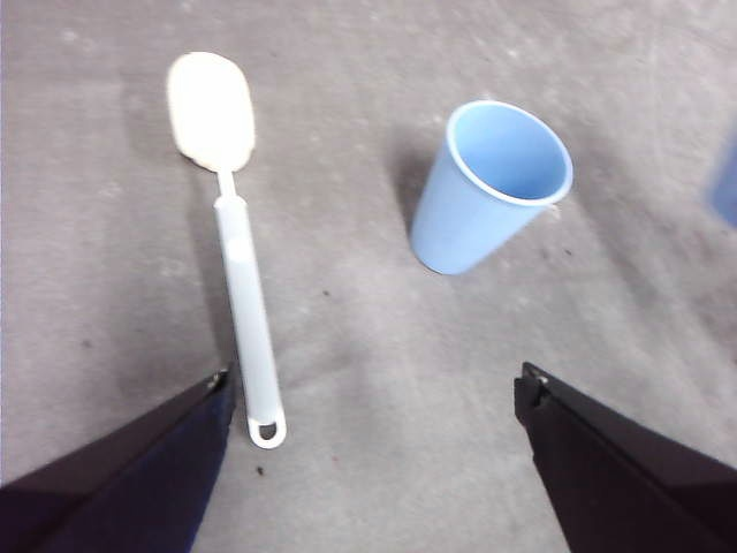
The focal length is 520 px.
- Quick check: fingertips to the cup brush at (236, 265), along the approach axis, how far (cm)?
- About 20.0 cm.
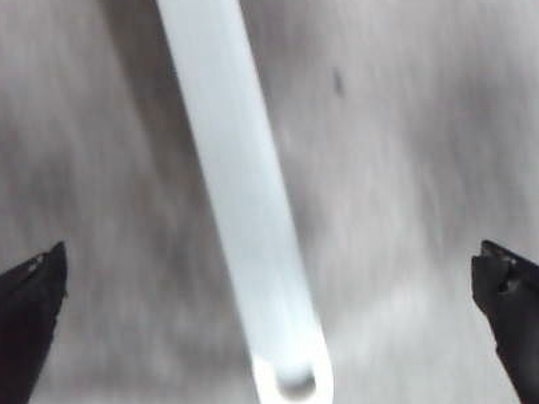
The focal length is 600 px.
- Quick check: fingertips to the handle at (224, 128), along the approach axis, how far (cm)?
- About 2.3 cm.
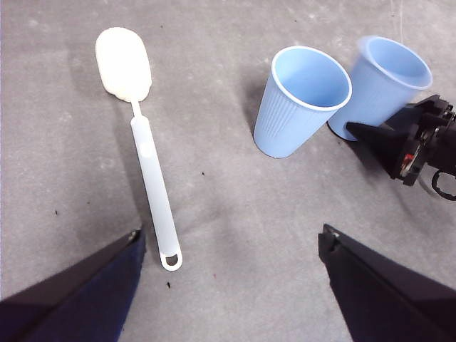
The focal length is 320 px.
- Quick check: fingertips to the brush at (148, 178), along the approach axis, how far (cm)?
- About 18.6 cm.
